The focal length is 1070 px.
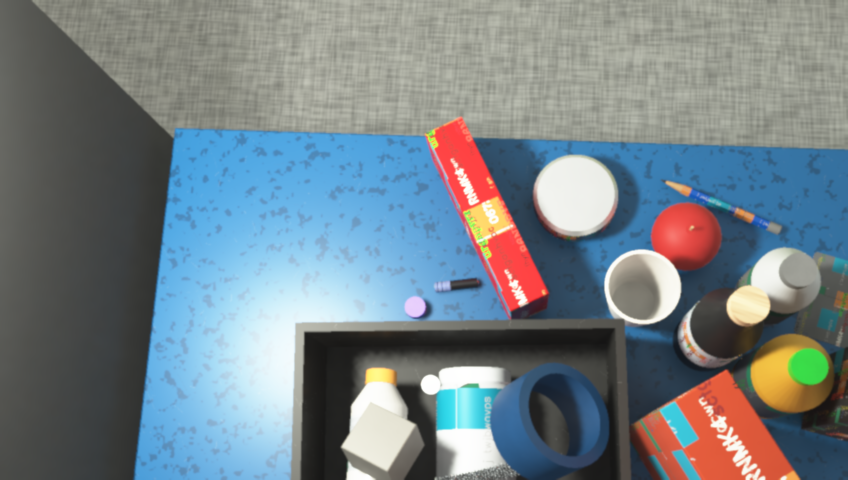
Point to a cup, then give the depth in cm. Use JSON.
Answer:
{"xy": [642, 287], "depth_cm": 108.0}

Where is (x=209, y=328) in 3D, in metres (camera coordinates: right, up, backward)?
(-0.224, -0.092, -1.116)

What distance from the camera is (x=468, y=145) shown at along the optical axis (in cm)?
103.7

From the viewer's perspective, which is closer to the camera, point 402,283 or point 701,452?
point 701,452

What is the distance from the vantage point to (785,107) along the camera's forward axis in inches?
80.82

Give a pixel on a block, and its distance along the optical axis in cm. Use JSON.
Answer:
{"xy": [383, 444], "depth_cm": 93.2}

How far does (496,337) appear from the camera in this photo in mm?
1023

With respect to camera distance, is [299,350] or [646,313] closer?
[299,350]

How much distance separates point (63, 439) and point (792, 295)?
67.2 cm

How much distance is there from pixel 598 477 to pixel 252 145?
0.501m

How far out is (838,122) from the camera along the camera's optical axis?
2037 millimetres

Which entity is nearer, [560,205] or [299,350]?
[299,350]

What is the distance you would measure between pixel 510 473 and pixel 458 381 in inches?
3.91

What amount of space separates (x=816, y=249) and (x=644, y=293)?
0.178 m

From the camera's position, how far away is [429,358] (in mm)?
1085

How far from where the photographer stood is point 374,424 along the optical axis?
94.3 centimetres

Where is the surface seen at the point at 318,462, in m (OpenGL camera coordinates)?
(-0.103, -0.216, -1.040)

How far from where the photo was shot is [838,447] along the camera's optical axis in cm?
103.2

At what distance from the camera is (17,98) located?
0.870m
